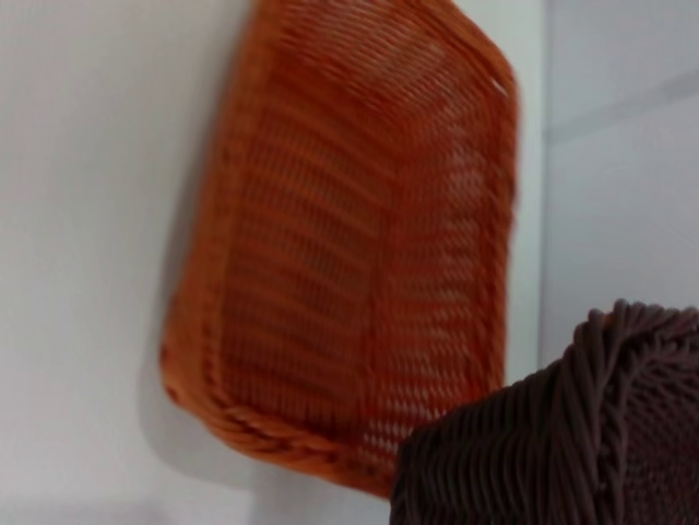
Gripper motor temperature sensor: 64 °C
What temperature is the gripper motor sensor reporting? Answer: The gripper motor sensor is reporting 64 °C.
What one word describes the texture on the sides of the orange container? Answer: Woven
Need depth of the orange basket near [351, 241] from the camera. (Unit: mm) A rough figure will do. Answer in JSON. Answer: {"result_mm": 452}
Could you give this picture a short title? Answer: Two baskets, one blurred
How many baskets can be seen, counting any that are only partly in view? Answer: Two baskets
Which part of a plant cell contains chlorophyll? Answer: The chloroplasts
